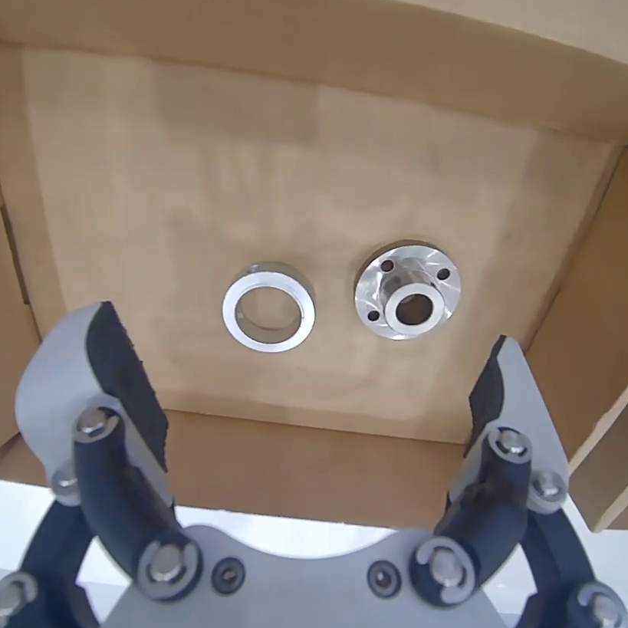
Operator: the flanged hub how wide
No need to be exact.
Robot: 2 inches.
Operator: Guess how far the flanged hub is from the lens. No need to be exact.
Robot: 7 inches.
